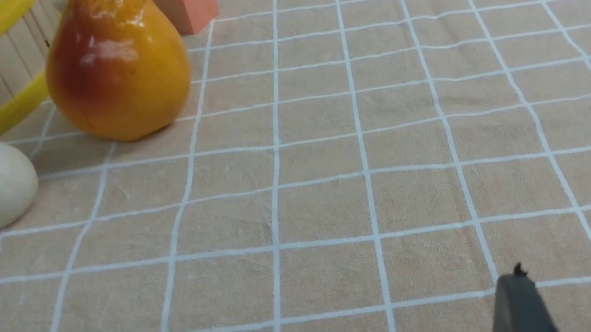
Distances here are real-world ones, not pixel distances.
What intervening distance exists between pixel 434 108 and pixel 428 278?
0.123 m

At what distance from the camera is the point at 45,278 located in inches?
12.03

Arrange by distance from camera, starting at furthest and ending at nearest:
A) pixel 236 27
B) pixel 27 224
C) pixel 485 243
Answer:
pixel 236 27 → pixel 27 224 → pixel 485 243

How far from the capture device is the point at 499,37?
0.394 m

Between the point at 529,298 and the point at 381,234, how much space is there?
7.61 inches

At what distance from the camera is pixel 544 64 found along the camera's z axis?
36.3cm

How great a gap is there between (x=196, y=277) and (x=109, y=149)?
122 mm

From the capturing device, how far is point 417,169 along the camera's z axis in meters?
0.317

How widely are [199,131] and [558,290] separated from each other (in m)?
0.224

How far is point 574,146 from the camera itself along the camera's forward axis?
307 millimetres

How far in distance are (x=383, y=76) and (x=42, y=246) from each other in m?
0.220

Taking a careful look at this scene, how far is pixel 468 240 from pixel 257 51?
0.221m

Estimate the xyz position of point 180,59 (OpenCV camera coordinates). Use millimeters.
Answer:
(-67, -62, 358)

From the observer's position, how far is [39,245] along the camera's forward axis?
1.061 ft

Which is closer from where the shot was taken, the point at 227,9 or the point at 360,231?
the point at 360,231

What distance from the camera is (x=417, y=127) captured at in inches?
13.44

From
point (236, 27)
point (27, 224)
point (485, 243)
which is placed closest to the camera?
point (485, 243)

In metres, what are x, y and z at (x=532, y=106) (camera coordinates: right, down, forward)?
(0.137, -0.035, 0.336)

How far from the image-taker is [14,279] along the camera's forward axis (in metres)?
0.308

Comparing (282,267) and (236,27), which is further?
(236,27)

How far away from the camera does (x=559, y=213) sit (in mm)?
277

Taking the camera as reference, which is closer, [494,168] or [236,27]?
[494,168]

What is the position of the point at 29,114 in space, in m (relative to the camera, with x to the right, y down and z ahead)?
(-0.172, -0.033, 0.408)
